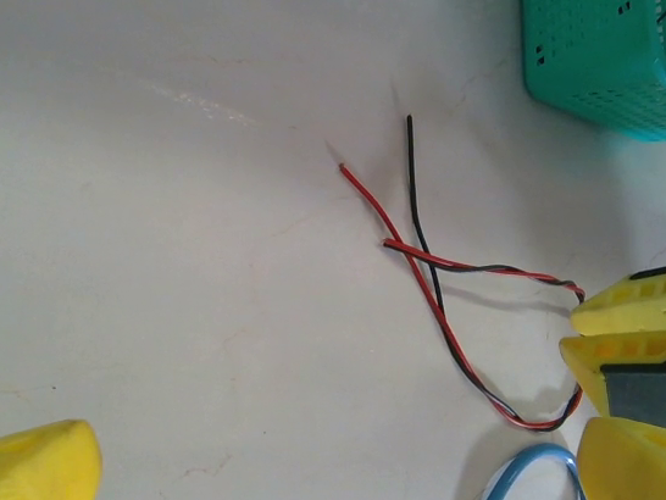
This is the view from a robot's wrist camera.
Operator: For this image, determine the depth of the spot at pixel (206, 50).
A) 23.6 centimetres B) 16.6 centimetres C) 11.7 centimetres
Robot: A
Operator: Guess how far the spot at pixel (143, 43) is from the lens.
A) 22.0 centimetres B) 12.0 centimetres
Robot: A
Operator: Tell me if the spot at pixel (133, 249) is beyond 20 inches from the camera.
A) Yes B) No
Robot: B
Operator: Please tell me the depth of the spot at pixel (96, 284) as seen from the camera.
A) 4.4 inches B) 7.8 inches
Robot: B
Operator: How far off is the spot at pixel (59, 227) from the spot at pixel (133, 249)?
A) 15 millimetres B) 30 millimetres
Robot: B
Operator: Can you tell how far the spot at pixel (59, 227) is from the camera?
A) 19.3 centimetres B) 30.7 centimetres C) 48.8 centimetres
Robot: A
